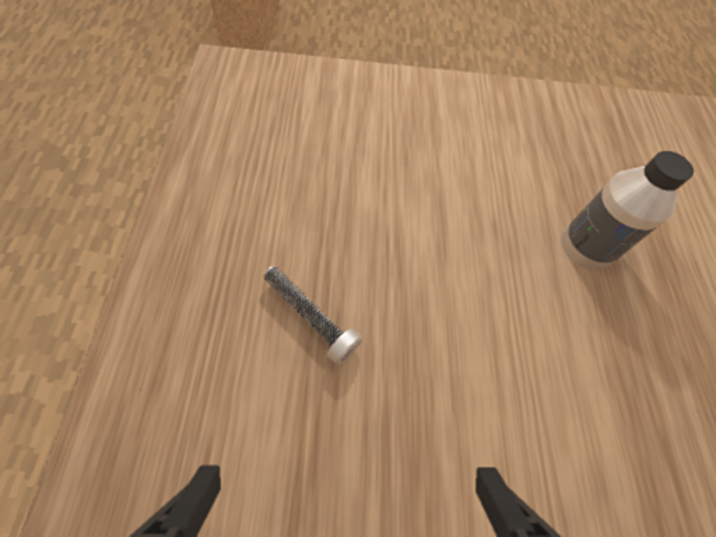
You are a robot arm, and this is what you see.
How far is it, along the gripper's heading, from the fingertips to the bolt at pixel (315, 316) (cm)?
around 21.3 cm
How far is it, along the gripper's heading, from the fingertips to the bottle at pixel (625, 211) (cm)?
around 22.0 cm
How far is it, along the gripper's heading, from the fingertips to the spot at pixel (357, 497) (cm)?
around 16.1 cm
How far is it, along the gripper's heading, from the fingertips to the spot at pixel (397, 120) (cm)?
around 38.1 cm
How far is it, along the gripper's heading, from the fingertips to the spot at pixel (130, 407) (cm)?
around 18.5 cm
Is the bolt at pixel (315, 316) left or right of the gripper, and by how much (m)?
0.029 m to the left
